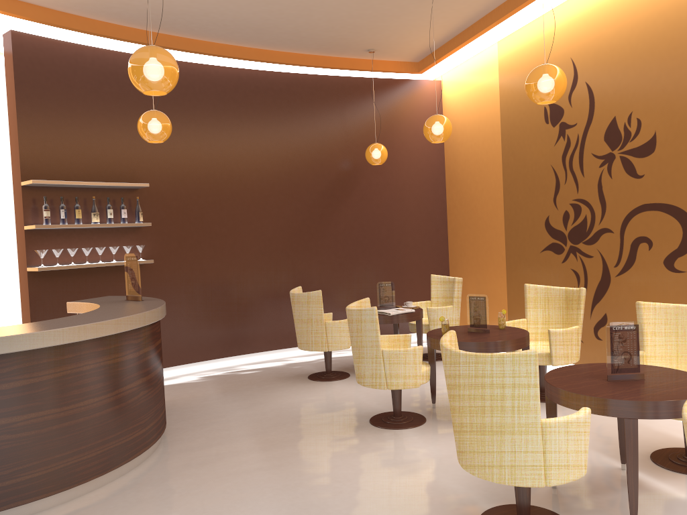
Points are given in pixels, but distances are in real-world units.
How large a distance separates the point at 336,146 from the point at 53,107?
11.7 ft

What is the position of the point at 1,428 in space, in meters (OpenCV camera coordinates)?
(-1.97, 0.98, 3.43)

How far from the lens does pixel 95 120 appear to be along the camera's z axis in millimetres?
6584

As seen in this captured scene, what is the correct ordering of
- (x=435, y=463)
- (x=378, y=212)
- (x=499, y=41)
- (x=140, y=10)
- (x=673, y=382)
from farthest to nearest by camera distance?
(x=378, y=212) > (x=499, y=41) > (x=140, y=10) > (x=435, y=463) > (x=673, y=382)

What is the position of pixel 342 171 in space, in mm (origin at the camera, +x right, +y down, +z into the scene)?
(-14, -1203, 8304)

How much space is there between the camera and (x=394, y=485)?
373cm

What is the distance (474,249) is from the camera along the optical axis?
8148mm

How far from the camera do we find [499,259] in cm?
757

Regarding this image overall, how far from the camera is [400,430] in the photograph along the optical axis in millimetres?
4758

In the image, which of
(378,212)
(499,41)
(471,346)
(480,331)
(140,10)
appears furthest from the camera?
(378,212)

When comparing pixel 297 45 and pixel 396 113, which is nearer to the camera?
pixel 297 45

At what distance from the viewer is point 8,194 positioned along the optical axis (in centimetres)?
665

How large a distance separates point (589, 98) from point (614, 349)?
11.0 feet

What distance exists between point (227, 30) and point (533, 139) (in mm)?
3708

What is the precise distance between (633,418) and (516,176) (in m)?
4.51

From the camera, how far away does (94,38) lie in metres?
6.54

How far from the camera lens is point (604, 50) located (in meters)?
5.63

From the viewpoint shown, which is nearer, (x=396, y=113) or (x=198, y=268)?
(x=198, y=268)

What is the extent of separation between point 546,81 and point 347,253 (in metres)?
4.45

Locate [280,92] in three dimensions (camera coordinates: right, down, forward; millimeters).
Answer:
(-835, -2202, 7923)

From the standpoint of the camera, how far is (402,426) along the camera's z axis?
482 centimetres

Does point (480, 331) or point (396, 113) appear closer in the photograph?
point (480, 331)

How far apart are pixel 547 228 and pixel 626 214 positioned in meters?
1.18
